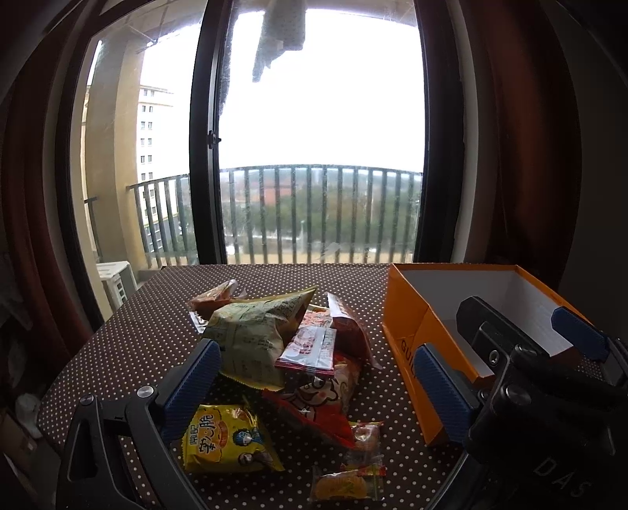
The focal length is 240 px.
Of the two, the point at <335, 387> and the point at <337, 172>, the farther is the point at <337, 172>.
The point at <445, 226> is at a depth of 72.4 cm.
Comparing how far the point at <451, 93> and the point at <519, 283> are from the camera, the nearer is the point at <519, 283>.
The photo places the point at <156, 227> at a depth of 195.5 cm.
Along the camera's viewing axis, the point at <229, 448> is 16.6 cm out.
